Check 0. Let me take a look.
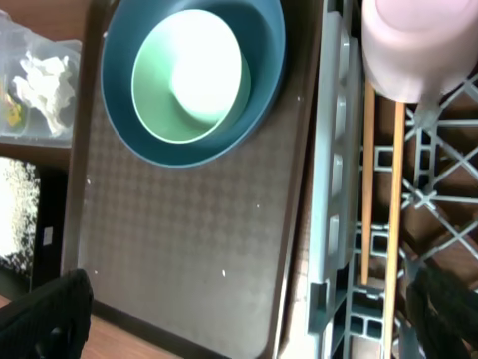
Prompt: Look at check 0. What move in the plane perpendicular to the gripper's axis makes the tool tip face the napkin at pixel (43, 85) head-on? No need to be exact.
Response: left 26cm, up 1cm

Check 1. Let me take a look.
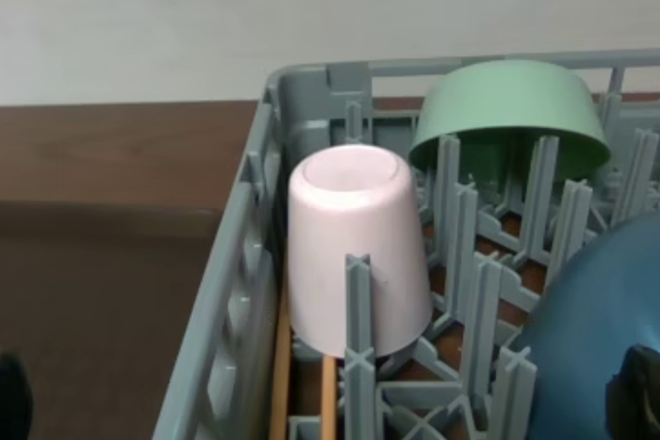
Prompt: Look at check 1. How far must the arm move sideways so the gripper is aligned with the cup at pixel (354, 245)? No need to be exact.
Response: right 2cm

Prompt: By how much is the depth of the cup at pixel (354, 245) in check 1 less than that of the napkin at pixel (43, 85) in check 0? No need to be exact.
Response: 15cm

